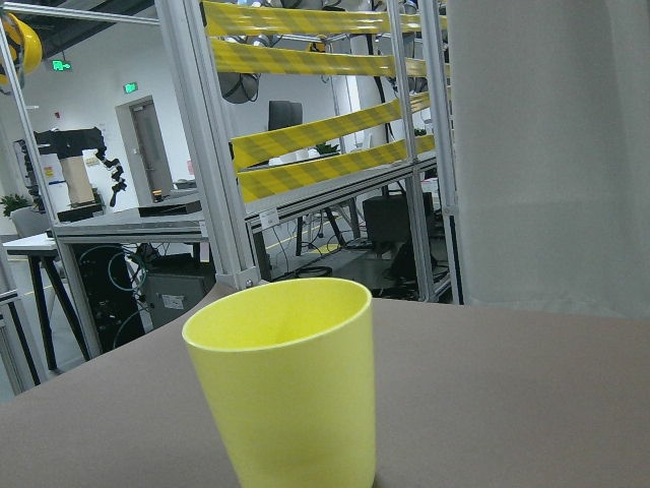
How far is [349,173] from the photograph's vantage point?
1.925 metres

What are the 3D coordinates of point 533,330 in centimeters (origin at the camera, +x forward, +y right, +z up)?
(34.7, 15.4, -6.2)

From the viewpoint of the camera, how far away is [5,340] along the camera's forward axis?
2.874 ft

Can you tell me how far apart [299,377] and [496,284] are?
872 mm

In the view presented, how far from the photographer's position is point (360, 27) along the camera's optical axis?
6.699 ft

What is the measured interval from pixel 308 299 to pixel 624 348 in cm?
21.4

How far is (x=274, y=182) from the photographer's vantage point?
5.059 feet

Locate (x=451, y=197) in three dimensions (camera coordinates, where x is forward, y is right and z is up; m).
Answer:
(0.999, 0.268, 0.102)

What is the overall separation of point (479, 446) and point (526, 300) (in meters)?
0.785

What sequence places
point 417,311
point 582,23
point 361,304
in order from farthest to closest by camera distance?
point 582,23
point 417,311
point 361,304

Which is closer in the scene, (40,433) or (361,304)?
(361,304)

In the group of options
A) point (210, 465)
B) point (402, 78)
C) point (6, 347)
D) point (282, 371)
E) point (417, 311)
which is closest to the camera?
point (282, 371)

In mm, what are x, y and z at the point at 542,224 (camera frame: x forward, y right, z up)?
(901, 416, 42)

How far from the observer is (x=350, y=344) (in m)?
0.178

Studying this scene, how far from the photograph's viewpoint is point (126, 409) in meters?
0.331

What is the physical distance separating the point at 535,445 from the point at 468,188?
76.4 cm

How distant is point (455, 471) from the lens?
223 mm

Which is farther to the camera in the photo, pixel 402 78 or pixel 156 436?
pixel 402 78

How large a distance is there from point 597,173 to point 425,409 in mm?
717

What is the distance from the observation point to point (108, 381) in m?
0.372

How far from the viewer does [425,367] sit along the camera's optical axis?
0.320 meters

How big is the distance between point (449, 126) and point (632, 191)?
355 millimetres

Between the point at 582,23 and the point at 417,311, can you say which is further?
the point at 582,23
